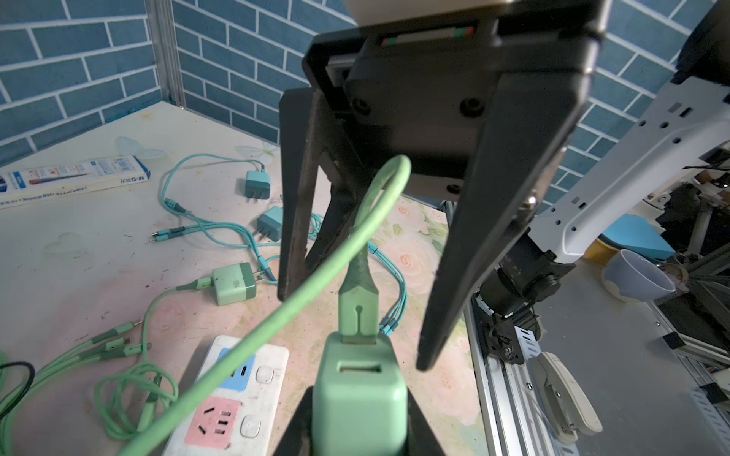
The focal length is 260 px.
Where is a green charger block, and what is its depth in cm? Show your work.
Pixel: (361, 391)
Edges: (313, 394), (407, 394)
Size in the image = 407 - 313 = 94 px
Real size: about 2.5 cm
Depth = focal length * real size / size in the image = 260 * 2.5 / 94 = 6.9 cm
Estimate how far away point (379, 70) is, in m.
0.086
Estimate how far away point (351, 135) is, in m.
0.121
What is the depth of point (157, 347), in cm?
27.1
